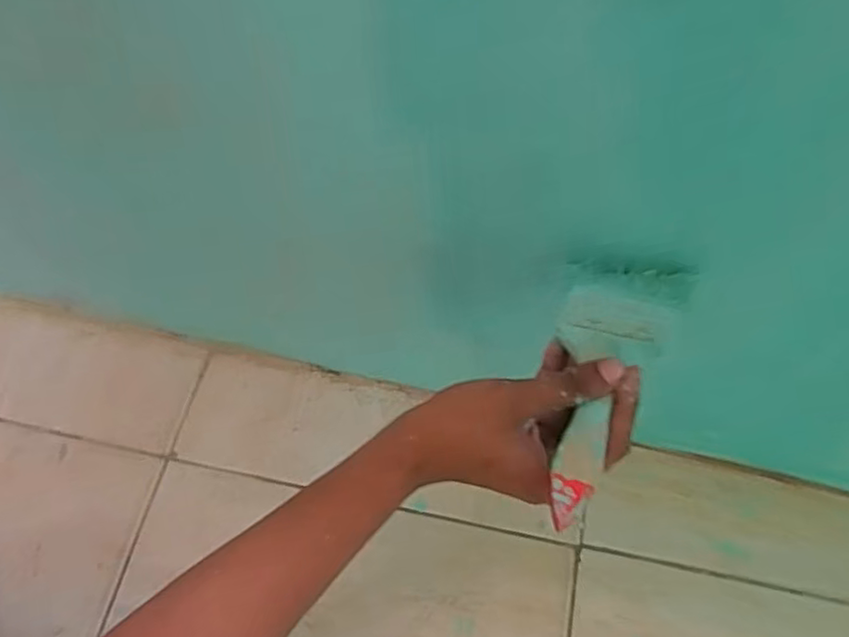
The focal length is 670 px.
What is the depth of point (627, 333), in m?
0.367
